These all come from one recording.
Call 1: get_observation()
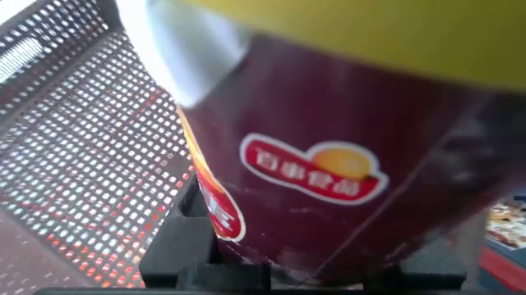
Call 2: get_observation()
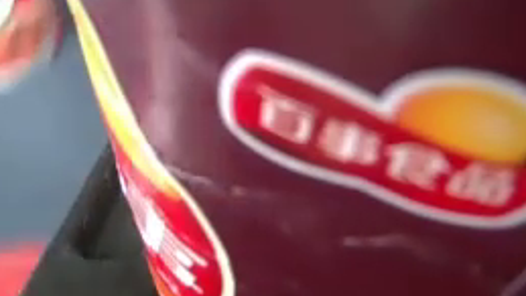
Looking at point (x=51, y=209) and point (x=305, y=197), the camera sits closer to point (x=305, y=197).
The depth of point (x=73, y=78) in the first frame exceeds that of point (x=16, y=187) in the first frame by 6 cm.
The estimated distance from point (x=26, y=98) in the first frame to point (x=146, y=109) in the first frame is 16 cm.
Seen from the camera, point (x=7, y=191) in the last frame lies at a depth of 32 cm.
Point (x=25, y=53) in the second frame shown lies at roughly 34 cm from the camera.
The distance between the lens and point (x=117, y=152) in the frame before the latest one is 33 cm.
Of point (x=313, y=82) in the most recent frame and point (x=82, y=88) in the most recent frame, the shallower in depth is point (x=313, y=82) in the most recent frame.
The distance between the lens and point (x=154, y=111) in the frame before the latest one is 35 cm.
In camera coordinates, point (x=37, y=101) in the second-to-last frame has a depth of 35 cm.
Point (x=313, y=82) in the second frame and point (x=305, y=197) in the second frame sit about 1 cm from each other.
